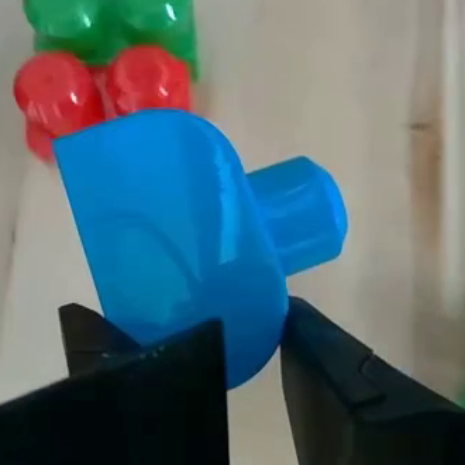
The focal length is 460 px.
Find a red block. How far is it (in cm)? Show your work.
Pixel: (147, 75)
Edge pixels: (104, 82), (190, 76)
Span in pixels = sqrt((190 - 104)^2 + (82 - 76)^2) = 86 px
Physical span: about 3.1 cm
Depth = focal length * physical span / span in pixels = 460 * 3.1 / 86 = 16.6 cm
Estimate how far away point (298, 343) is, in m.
0.084
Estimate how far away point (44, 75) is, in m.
0.156
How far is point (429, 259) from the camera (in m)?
0.192
